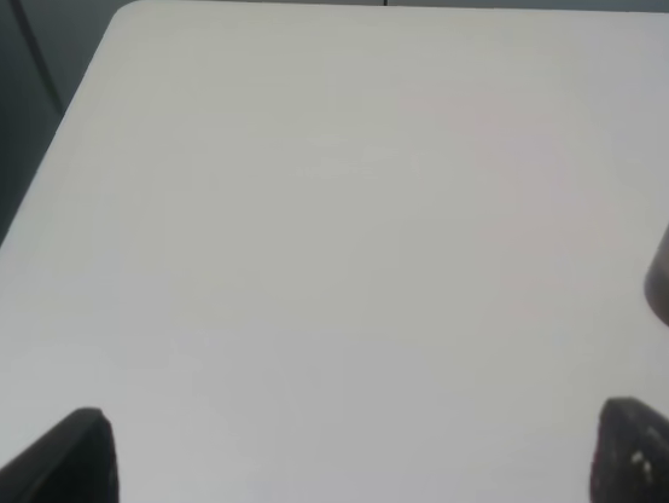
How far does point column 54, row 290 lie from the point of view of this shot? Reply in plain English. The camera depth at point column 54, row 290 is 453mm.
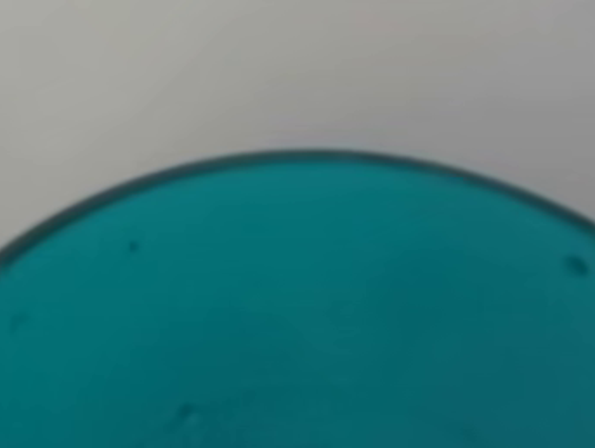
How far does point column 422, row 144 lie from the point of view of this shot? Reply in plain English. The camera depth at point column 422, row 144 is 264mm.
